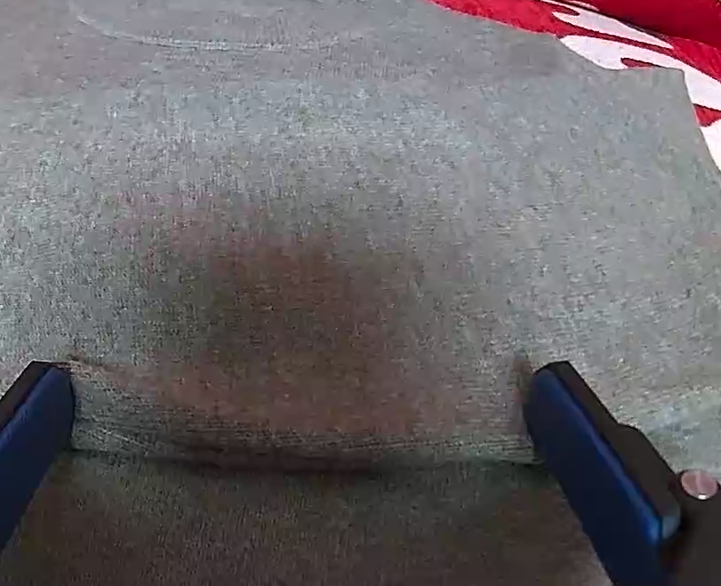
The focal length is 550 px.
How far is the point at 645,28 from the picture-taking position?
1.095 ft

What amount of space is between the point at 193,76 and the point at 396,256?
0.353ft

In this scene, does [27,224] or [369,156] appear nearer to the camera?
[27,224]

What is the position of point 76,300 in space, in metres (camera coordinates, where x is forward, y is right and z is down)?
(0.128, -0.073, 0.004)

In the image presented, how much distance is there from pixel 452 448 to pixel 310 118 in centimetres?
12.0

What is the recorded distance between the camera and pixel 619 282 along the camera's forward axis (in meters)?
0.149

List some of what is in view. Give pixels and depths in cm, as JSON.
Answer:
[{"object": "grey knit sweater", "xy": [224, 158], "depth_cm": 16.4}]

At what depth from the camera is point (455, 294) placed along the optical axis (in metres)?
0.146

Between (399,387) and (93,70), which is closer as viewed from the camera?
(399,387)

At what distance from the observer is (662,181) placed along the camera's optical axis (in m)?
0.174

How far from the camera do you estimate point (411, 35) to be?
22.3 centimetres

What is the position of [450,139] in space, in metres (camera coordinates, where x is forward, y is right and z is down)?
(0.183, 0.032, -0.052)

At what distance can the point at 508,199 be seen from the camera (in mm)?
167

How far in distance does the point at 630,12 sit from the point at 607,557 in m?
0.368

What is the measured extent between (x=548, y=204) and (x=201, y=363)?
0.115m

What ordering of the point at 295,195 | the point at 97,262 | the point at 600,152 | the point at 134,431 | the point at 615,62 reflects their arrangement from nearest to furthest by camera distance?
the point at 134,431, the point at 97,262, the point at 295,195, the point at 600,152, the point at 615,62

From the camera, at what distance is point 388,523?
111 mm

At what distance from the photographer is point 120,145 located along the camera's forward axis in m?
0.161
